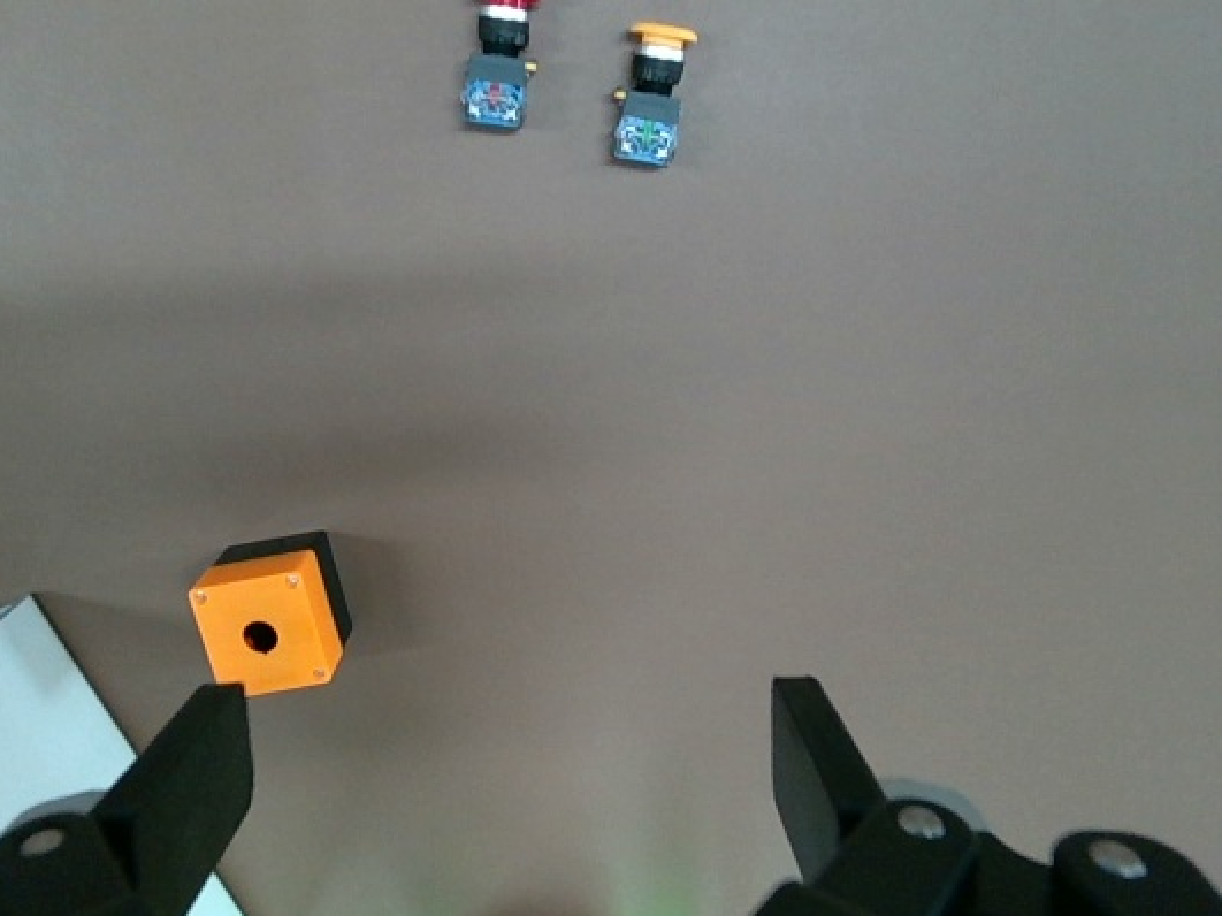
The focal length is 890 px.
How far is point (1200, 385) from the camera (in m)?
0.57
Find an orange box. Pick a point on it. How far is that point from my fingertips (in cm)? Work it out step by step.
Where the fingertips would meet: pixel (510, 696), depth ≈ 16.4 cm
Orange box: pixel (270, 608), depth ≈ 54.0 cm
Ahead = object depth - fingertip depth = 54.0 - 16.4 = 37.6 cm
Right of the fingertips ≈ -17.1 cm
Down from the fingertips ≈ 8.4 cm
Total distance = √(ahead² + right² + down²) = √(37.6² + (-17.1)² + 8.4²) = 42.2 cm
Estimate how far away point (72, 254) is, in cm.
55.0
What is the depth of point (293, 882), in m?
0.66
